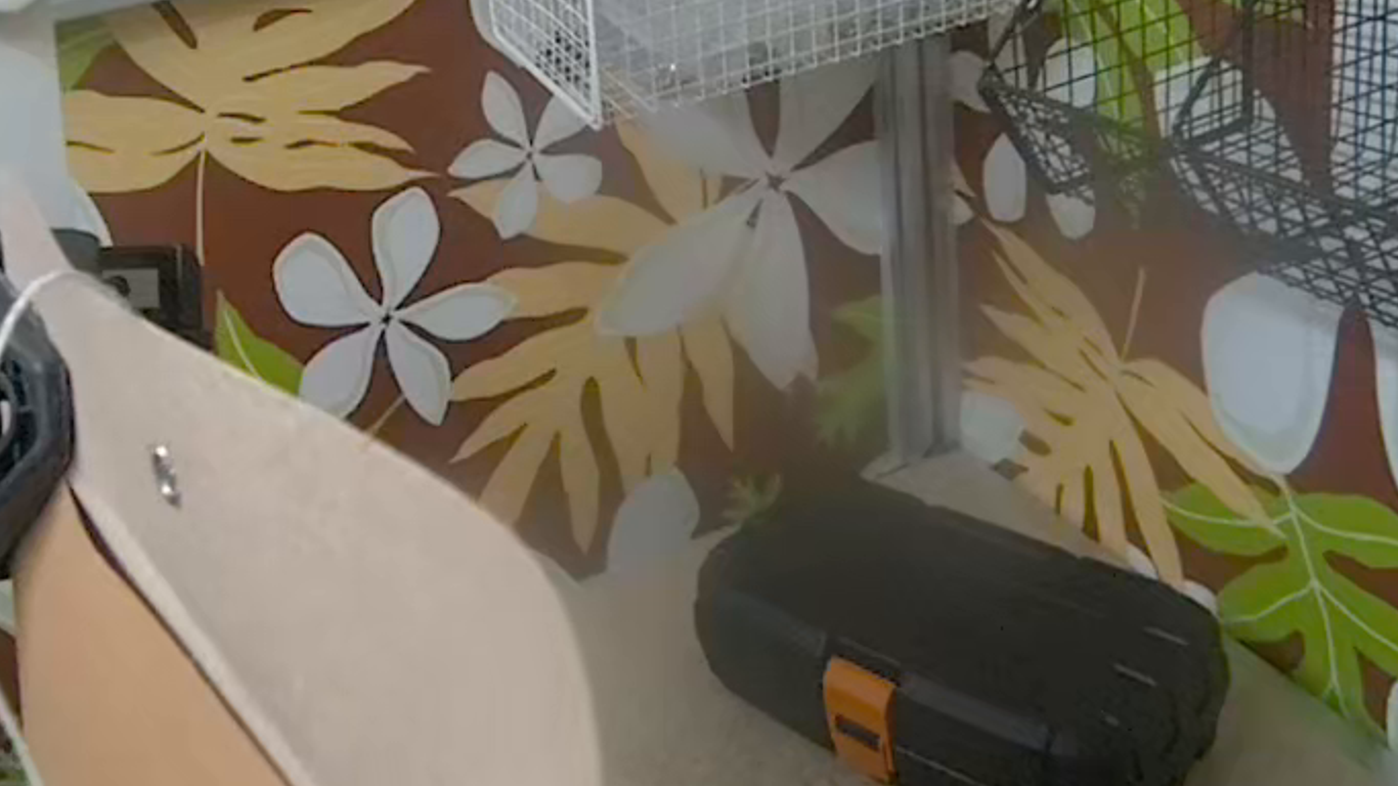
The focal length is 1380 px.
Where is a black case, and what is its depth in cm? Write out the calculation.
Location: (1051, 666)
Edges: (703, 575), (1203, 752)
Size in the image = √((1203 - 703)² + (752 - 575)²) = 530 px
True size ≈ 25.1 cm
Distance = focal length · true size / size in the image = 1380 · 25.1 / 530 = 65.4 cm
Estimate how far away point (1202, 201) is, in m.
0.71
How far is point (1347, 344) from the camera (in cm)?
65.7
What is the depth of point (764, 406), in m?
0.97
